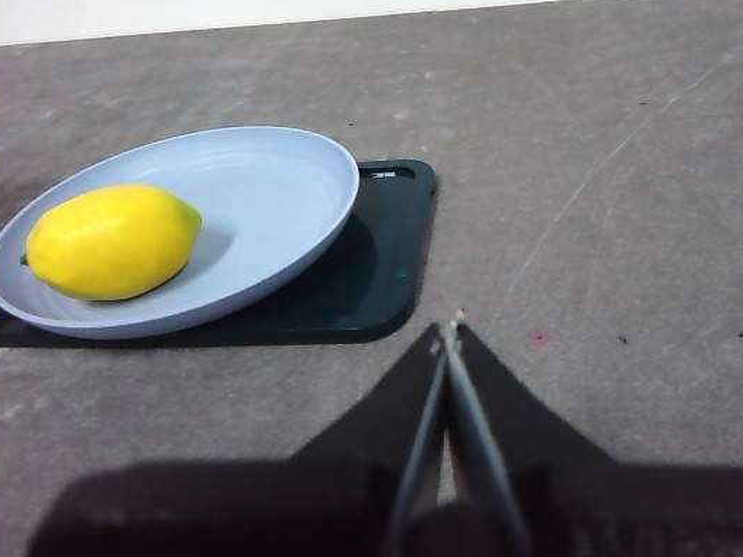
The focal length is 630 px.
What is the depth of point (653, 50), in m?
0.573
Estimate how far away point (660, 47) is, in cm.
57.5
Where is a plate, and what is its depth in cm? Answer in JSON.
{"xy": [271, 189], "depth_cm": 40.7}
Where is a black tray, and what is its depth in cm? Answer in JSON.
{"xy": [355, 295], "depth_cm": 32.1}
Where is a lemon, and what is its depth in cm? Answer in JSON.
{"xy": [114, 240], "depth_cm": 30.5}
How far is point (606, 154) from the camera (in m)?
0.425
